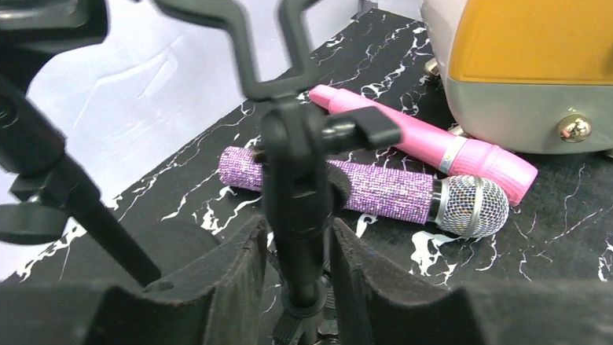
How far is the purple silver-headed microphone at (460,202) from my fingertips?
0.158m.
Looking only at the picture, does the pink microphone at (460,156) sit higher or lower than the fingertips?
Higher.
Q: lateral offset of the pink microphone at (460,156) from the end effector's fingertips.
Right by 0.137m.
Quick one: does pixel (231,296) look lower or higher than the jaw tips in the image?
Lower.
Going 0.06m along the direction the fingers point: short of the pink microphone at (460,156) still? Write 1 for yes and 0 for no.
1
